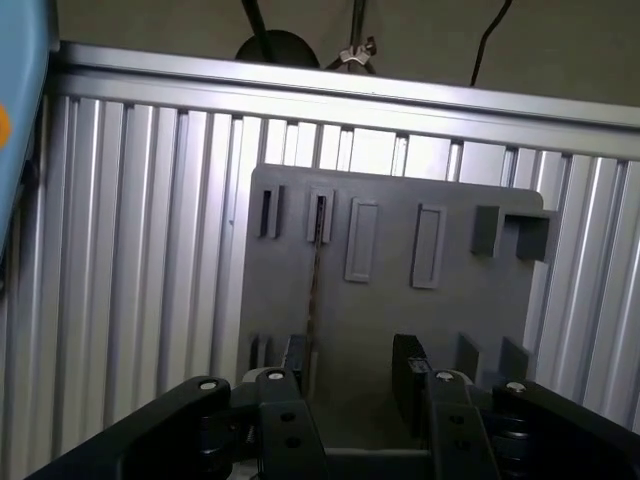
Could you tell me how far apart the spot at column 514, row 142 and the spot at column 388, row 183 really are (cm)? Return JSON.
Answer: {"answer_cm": 9.6}
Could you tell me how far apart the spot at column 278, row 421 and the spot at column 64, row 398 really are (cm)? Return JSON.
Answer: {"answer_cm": 30.0}
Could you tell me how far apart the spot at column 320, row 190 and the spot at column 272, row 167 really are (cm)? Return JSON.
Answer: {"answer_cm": 3.9}
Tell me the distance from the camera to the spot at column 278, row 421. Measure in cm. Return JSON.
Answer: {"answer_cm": 8.8}
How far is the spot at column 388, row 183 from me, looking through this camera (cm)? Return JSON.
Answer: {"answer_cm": 27.4}
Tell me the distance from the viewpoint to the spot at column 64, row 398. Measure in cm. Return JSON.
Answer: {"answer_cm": 30.5}
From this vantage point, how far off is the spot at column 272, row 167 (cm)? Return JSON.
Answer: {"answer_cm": 27.6}
